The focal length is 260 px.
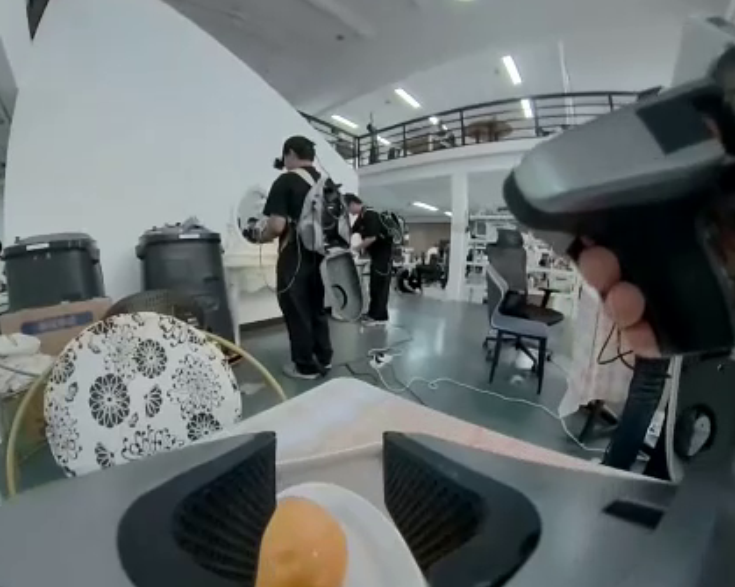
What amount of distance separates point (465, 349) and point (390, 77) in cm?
662.7

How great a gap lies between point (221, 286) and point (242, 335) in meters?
1.036

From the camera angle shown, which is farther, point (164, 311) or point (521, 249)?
point (521, 249)

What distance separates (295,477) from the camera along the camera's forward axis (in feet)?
0.745

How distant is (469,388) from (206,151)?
295.1 cm

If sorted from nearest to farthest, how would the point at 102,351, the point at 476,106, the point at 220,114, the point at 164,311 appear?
the point at 102,351 → the point at 164,311 → the point at 220,114 → the point at 476,106

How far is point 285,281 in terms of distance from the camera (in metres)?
1.577

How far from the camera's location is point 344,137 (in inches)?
241.71

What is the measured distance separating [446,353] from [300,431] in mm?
2219

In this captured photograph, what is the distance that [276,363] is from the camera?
77.28 inches

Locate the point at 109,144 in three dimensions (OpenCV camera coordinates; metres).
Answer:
(-1.966, -1.234, 1.359)

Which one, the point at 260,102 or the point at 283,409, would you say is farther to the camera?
the point at 260,102

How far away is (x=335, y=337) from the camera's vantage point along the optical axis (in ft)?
8.873

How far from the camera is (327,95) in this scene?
6328 mm

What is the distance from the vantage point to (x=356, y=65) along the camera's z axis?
535.7 cm

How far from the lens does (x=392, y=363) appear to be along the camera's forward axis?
209.3 cm

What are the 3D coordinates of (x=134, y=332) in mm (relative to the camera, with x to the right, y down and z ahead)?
(-470, 74, 412)

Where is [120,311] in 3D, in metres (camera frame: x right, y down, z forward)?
(-1.272, 0.076, 1.024)

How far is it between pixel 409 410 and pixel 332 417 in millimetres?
117

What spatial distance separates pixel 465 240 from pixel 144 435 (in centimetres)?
495.8

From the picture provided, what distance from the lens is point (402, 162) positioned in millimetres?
5207

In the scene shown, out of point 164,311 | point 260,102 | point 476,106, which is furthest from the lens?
point 476,106
